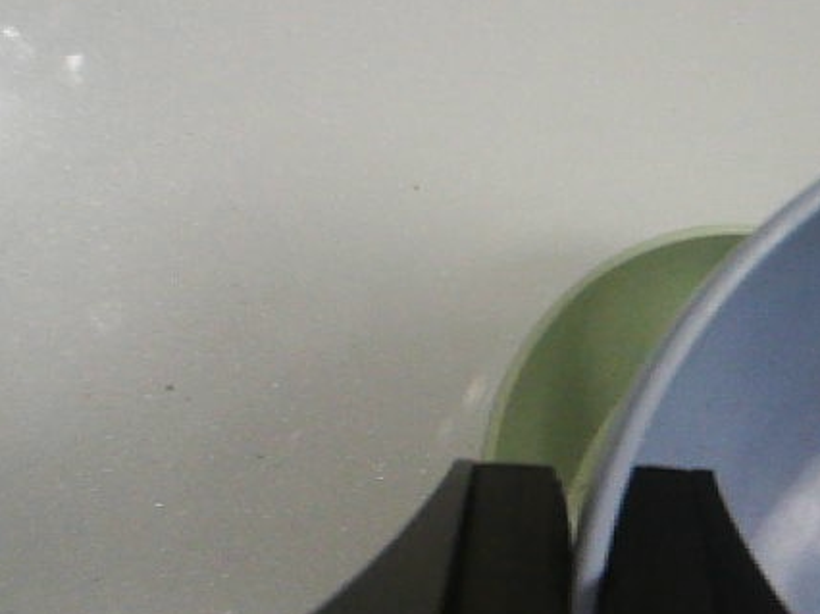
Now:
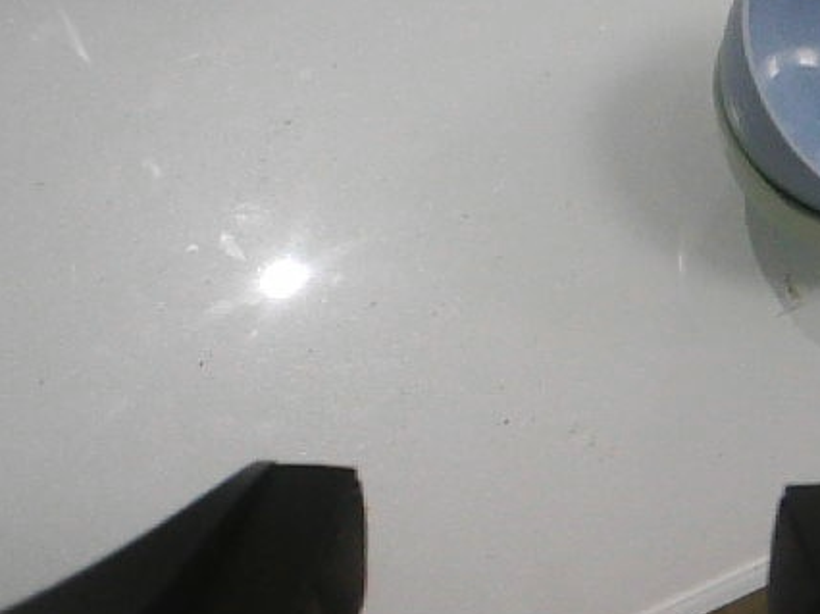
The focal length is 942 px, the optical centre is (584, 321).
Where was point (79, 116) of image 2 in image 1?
out of view
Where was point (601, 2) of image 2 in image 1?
[233, 223]
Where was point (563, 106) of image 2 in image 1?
[196, 452]
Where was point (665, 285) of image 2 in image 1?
out of view
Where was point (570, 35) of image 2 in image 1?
[187, 301]
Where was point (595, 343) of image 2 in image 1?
out of view
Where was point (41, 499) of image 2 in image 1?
out of view
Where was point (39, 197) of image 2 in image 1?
out of view
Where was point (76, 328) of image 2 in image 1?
out of view
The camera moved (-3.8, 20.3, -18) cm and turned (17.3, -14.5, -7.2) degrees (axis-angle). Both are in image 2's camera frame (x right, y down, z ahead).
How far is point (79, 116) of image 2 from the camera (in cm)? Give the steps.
Match in image 1: out of view, so can't triangulate
Depth ≈ 43.2 cm
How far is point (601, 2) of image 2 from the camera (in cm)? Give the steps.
Match in image 1: (233, 223)
Lens distortion: small
Without the rotation = (233, 223) rotated by (-17.3, 14.5, 7.2) degrees = (482, 482)
Shift in y = 482 − 2 = 480 px
Pixels from centre = 482 − 321 = 161 px
Depth = (focal length × move down − pixels from centre × move ahead) ÷ shift = (942 × 20.3 − 161 × (-18)) ÷ 480 = (19122.6 − (-2898)) ÷ 480 = 22020.6 ÷ 480 = 45.9 cm
